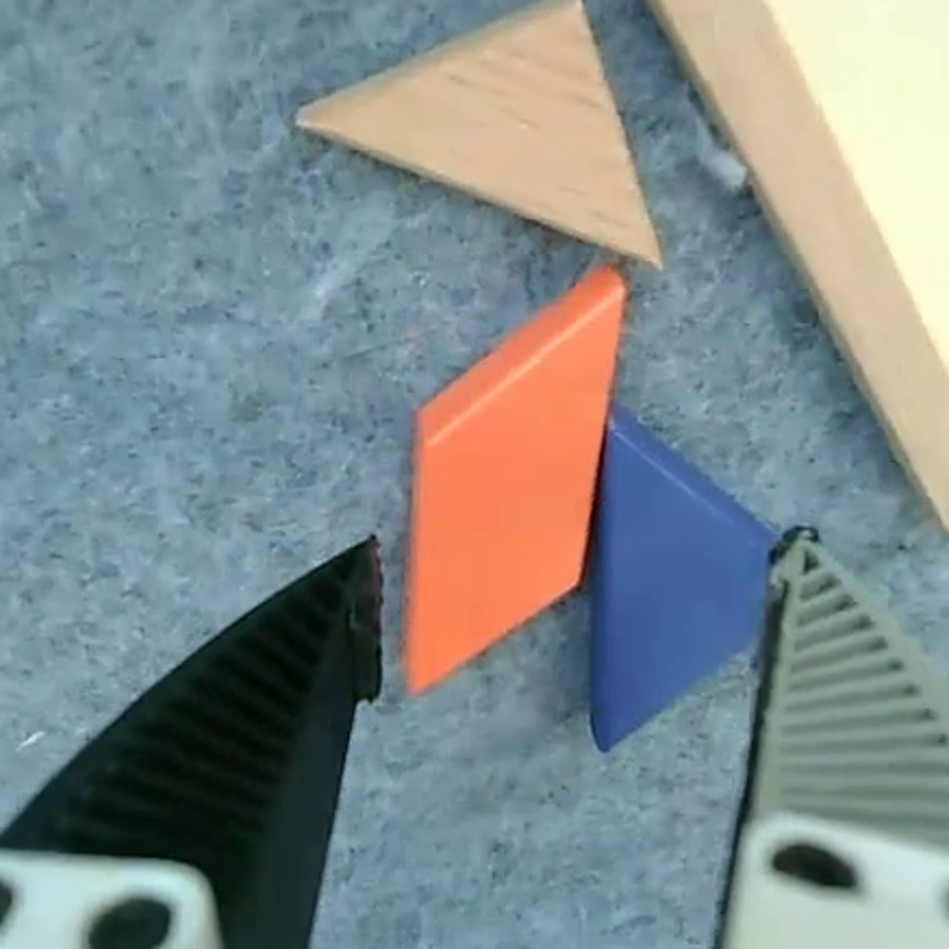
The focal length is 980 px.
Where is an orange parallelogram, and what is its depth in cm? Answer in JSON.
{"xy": [511, 437], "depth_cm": 13.1}
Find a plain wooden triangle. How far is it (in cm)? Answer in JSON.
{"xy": [502, 114], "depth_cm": 11.0}
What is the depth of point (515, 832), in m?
0.189
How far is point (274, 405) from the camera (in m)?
0.137
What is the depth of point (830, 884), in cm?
7.3
